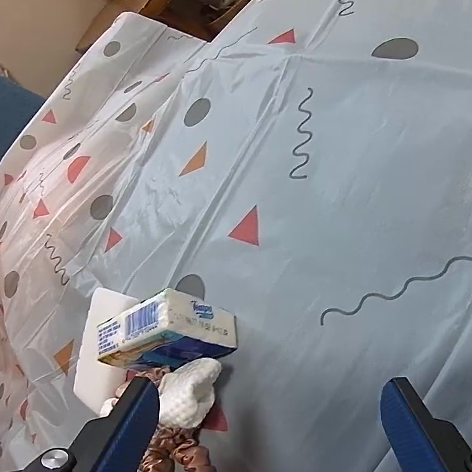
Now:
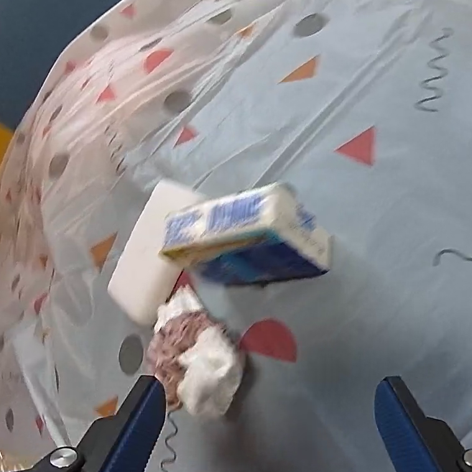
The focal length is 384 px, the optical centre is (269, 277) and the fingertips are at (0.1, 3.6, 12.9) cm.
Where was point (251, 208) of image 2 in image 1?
[151, 314]
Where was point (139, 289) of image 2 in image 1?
[97, 388]
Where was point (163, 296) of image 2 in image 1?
[117, 390]
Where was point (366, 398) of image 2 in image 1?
[287, 451]
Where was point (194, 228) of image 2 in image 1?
[117, 336]
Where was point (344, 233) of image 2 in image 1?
[245, 311]
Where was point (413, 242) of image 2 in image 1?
[301, 308]
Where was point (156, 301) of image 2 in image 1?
[111, 396]
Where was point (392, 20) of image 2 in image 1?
[263, 91]
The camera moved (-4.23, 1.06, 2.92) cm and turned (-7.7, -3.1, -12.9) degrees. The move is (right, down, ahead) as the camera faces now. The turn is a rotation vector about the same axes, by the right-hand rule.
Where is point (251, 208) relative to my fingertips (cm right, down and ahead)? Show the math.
Same point in image 1: (151, 314)
Lens distortion: small
With the camera's turn undone = (151, 314) rotated by (7.7, 3.1, 12.9) degrees = (174, 238)
Disparity in x = 174 - 251 = -77 px
Pixels from centre = 174 - 269 = -95 px
Depth = (focal length × move right - pixels from centre × move ahead) / disparity = (384 × (-4.23) - (-95) × 2.92) / (-77) = (-1624.32 - (-277.4)) / (-77) = -1346.92 / (-77) = 17.5 cm
Right of the camera = (x - centre x) × depth / focal length = (251 - 269) × 17.5 / 384 = -0.8 cm
Down from the camera = (y - centre y) × depth / focal length = (208 - 277) × 17.5 / 384 = -3.1 cm
Offset = (right, down, depth) - fingertips = (-0.8, -3.1, 17.5) - (0.1, 3.6, 12.9) = (-0.9, -6.7, 4.6) cm
Between the fingers? no
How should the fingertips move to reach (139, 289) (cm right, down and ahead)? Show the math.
Same point in image 1: (97, 388)
Lens distortion: too large to triangulate
Depth ≈ 25.8 cm
Right of the camera ≈ -9.1 cm
Down from the camera ≈ 0.8 cm
Offset = (right, down, depth) - fingertips = (-9.1, 0.8, 25.8) - (0.1, 3.6, 12.9) = (-9.2, -2.8, 12.9) cm
Between the fingers? no
